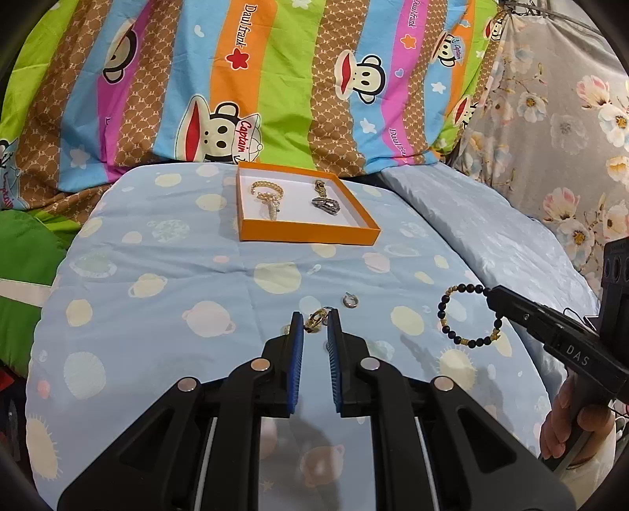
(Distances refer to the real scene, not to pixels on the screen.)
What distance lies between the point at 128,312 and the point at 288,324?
0.165 m

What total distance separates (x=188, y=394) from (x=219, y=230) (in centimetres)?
27.4

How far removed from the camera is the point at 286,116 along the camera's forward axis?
54.8 cm

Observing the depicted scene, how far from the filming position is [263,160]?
556 mm

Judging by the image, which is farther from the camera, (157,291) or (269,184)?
(269,184)

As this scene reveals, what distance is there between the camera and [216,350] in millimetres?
189

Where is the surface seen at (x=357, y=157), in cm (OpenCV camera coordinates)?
(11.7, -26.4, 61.1)

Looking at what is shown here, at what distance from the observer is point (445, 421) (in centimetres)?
4.6

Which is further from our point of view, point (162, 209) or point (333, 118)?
point (333, 118)

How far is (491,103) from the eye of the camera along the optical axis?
0.823 meters

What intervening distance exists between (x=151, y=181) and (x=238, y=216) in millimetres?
199

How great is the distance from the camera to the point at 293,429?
15.6 centimetres

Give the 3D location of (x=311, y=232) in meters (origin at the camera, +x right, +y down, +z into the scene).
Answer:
(-0.004, -0.030, 0.329)

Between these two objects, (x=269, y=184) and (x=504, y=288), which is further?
(x=269, y=184)

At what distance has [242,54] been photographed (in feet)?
1.442

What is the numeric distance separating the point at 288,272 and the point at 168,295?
0.456ft

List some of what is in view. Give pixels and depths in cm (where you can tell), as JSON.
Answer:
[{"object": "striped cartoon-monkey cloth", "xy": [275, 79], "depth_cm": 51.4}, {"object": "small gold earring", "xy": [315, 319]}, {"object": "orange box", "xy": [307, 234], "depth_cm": 32.8}, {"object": "silver ring", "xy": [350, 301]}, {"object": "grey floral fabric", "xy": [558, 118]}, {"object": "bed", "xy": [165, 283], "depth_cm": 22.1}]

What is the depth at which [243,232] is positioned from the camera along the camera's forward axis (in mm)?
295
